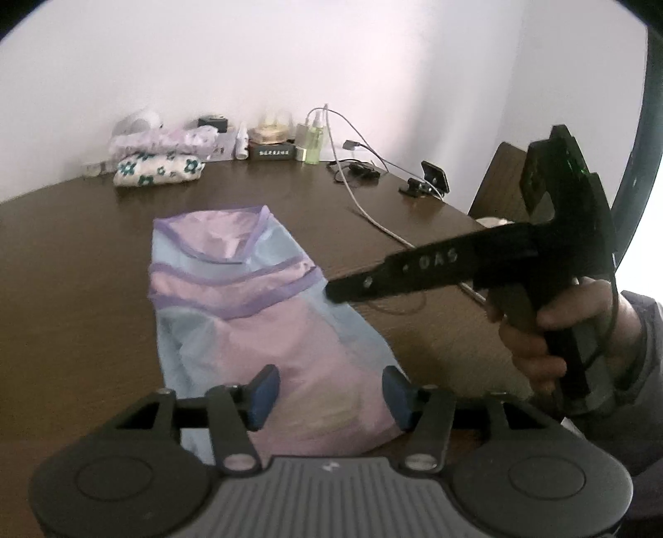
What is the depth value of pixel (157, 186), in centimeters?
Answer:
45.2 centimetres.
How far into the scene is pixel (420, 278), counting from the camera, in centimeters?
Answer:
16.3 centimetres.
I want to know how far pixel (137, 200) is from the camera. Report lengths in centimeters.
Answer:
39.8 centimetres.
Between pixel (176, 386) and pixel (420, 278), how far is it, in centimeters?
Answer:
16.3 centimetres.
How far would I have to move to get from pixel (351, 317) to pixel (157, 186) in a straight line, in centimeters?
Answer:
43.6 centimetres.
